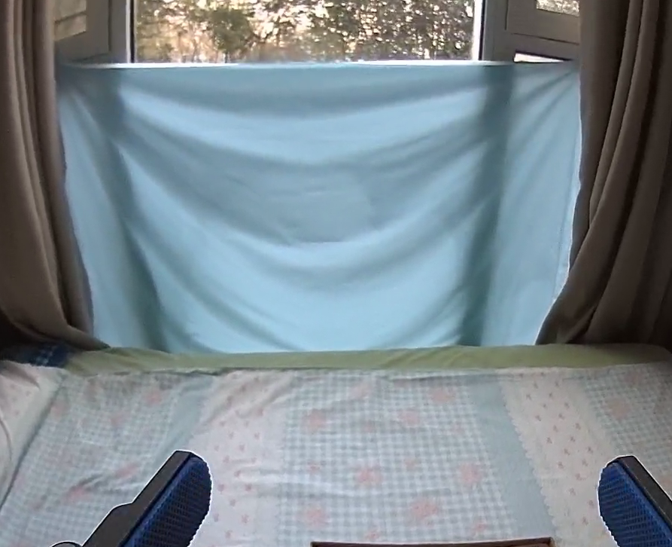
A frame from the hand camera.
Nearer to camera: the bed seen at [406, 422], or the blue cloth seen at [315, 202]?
the bed
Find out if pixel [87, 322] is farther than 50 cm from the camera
yes
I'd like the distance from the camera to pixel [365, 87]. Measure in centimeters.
98.3 cm
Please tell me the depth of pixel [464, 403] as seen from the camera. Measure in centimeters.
84.5 cm
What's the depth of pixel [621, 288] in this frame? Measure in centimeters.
91.9 cm
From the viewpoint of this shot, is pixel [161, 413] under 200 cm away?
yes
